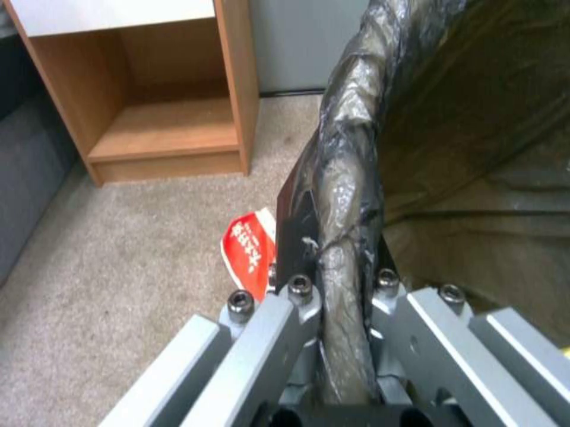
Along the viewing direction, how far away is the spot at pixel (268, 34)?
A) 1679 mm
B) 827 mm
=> B)
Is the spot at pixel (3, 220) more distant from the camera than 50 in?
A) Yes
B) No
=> B)
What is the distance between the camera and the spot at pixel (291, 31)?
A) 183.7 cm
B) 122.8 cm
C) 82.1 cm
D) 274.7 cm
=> C)
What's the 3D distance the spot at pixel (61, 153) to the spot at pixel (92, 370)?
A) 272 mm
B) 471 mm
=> B)
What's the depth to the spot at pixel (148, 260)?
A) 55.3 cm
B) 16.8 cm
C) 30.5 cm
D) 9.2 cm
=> A)
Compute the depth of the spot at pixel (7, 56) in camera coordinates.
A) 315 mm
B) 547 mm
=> B)
